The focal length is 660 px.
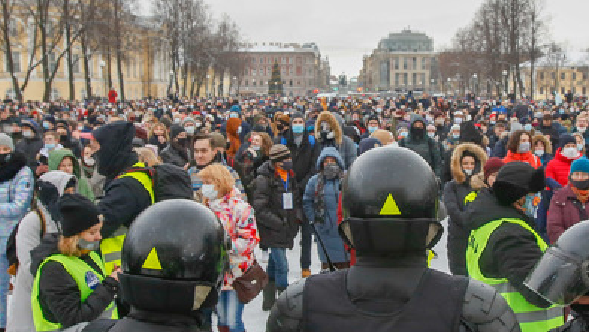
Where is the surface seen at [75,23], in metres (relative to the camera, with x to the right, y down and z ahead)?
(-14.33, -9.33, 45.38)

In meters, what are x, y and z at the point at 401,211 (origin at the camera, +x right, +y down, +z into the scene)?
(0.33, 0.14, 2.02)

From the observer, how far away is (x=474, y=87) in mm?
72613

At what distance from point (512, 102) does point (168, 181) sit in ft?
105

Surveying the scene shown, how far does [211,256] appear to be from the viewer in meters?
2.06

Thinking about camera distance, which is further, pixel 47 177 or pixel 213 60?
pixel 213 60

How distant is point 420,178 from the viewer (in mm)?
2071

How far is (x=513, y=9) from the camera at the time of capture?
177 ft

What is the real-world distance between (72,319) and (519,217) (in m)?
2.57

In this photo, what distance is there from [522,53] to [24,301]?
5528 centimetres

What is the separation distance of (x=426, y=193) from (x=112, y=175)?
4.00 m

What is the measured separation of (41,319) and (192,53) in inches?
2562

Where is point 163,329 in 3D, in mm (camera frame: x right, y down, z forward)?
(-370, 466, 1886)

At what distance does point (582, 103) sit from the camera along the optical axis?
30405 mm

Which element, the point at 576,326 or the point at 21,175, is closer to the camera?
the point at 576,326

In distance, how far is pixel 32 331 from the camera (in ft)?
14.8

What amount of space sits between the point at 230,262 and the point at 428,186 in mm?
3466

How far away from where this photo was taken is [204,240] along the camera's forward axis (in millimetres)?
2045

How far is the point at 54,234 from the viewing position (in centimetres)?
411

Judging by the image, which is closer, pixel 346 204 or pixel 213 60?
pixel 346 204

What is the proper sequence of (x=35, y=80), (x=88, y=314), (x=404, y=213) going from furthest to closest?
(x=35, y=80)
(x=88, y=314)
(x=404, y=213)

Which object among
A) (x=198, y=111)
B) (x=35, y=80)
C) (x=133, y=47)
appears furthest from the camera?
(x=35, y=80)

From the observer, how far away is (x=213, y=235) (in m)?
2.09
